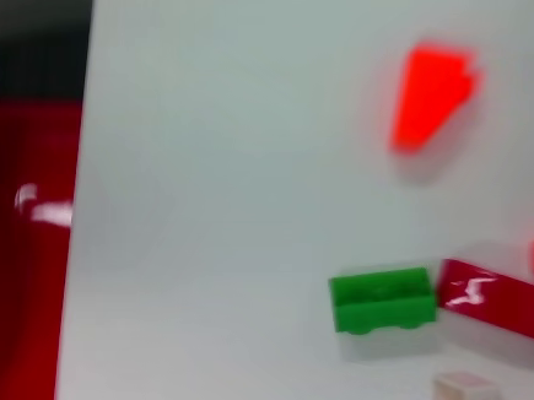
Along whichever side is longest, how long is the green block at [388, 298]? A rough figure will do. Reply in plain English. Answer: Approximately 0.03 meters.
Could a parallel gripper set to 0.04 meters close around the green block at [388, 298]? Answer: Yes
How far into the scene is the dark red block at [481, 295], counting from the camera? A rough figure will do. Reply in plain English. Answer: Approximately 0.23 meters.
